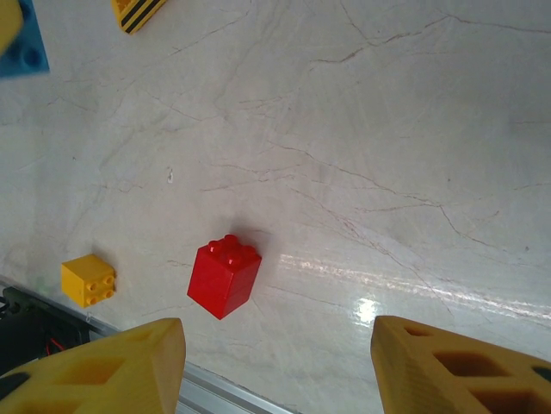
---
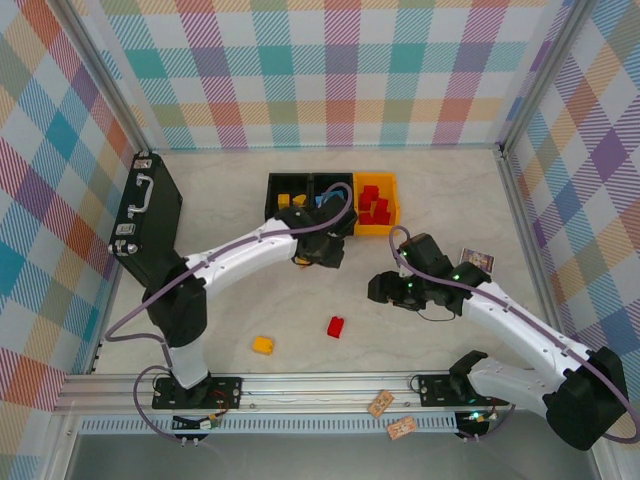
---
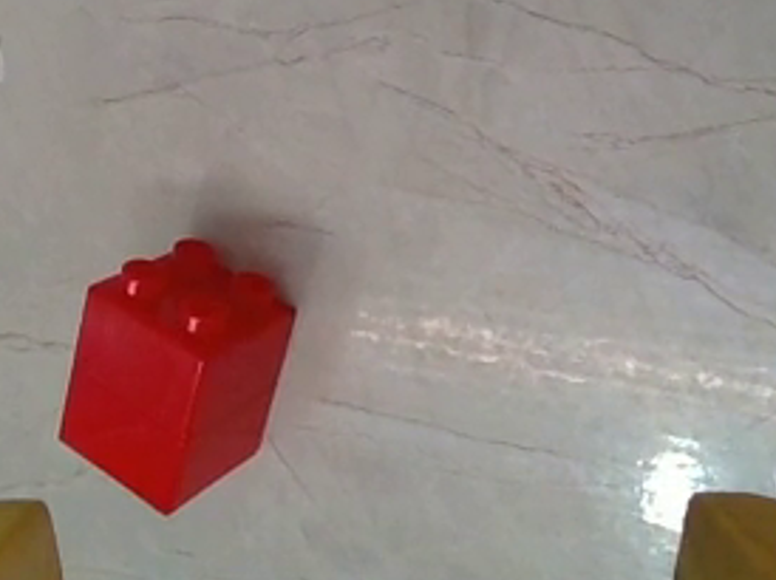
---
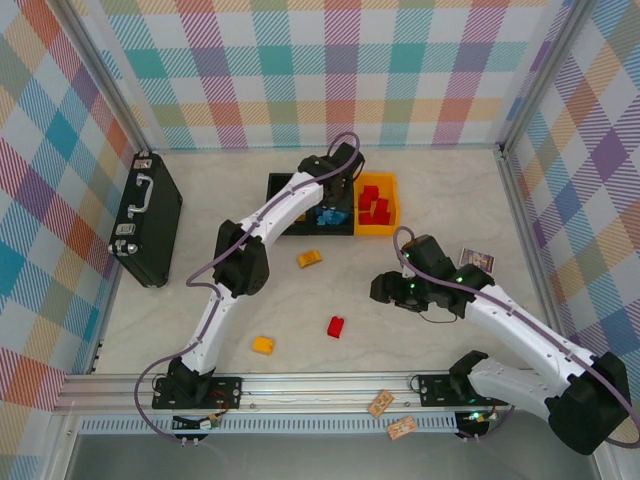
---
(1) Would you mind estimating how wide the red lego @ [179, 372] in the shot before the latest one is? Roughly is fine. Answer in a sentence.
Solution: I'd say 0.04 meters.
